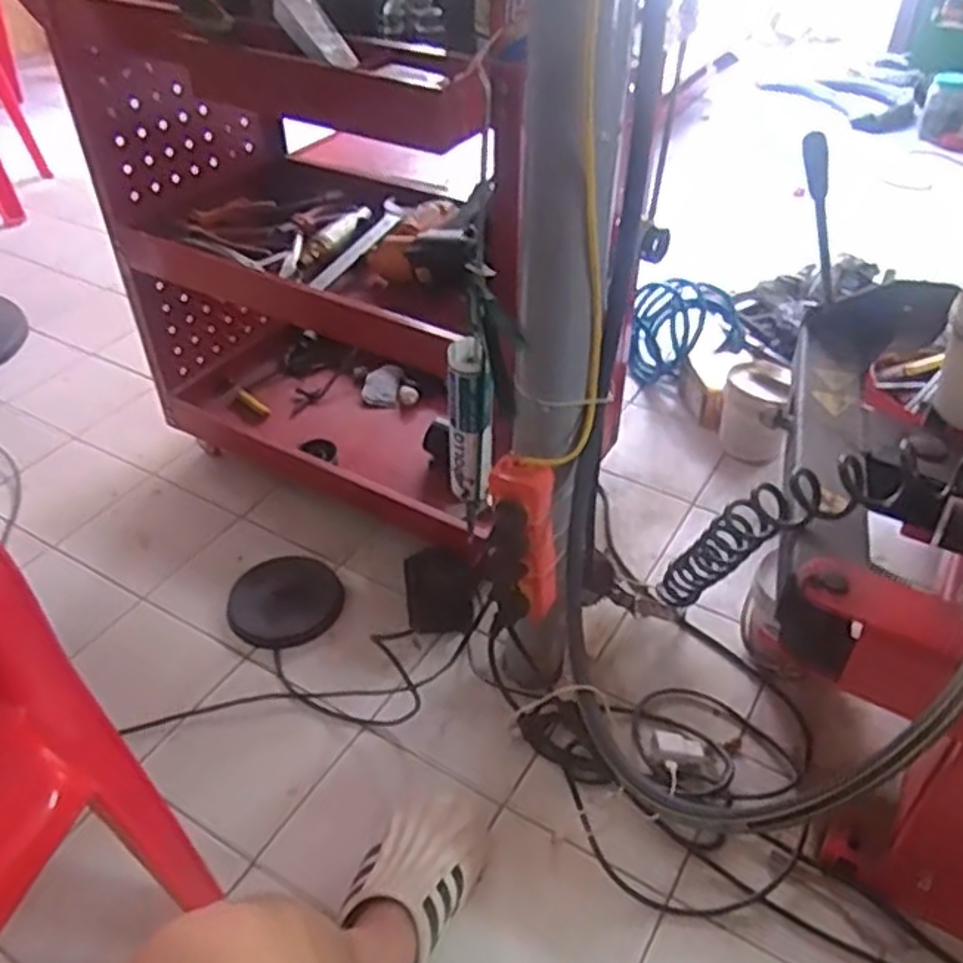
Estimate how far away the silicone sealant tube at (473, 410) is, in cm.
97.0
